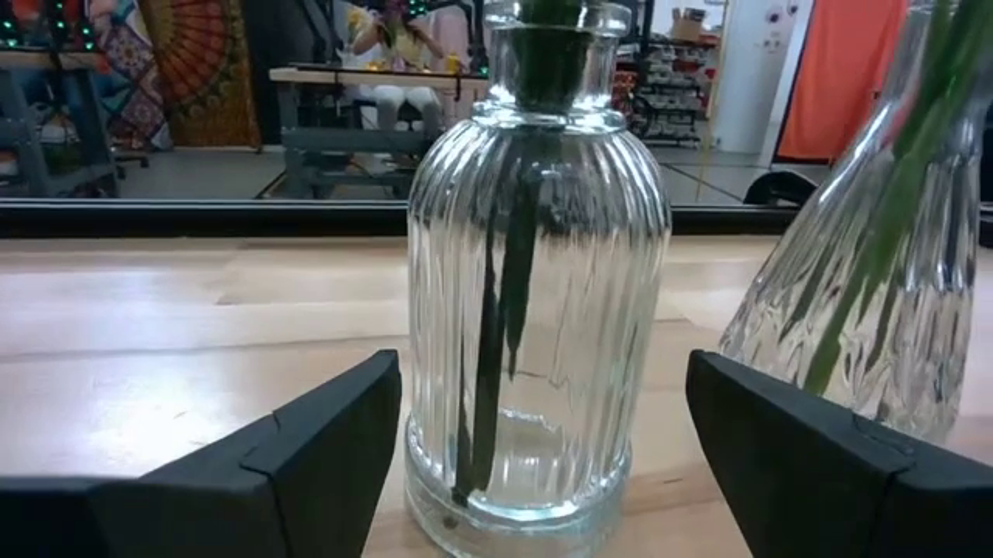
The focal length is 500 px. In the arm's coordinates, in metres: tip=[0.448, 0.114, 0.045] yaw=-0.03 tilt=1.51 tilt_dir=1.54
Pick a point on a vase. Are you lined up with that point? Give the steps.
Vase: pixel (539, 222)
Going straight down, the gripper lands at: (547, 371)
Error right in the image: about -0.007 m
Error up in the image: about -0.001 m
Image right, in the arm's axes = (cos(yaw), sin(yaw)) = (cos(-0.03), sin(-0.03)) = (1.000, -0.030)
Image up, in the arm's axes = (-sin(yaw), cos(yaw)) = (0.030, 1.000)
Move = error right * image right + error up * image up = -0.007 * (1.000, -0.030) + (-0.001) * (0.030, 1.000) = (-0.007, -0.001) m
Goal = tip + move = (0.448, 0.114) + (-0.007, -0.001) = (0.441, 0.113) m
Length of the move = sqrt((-0.007)^2 + (-0.001)^2) = 0.007 m
Lined up (within 0.02 m)? 0.007 < 0.02, so yes
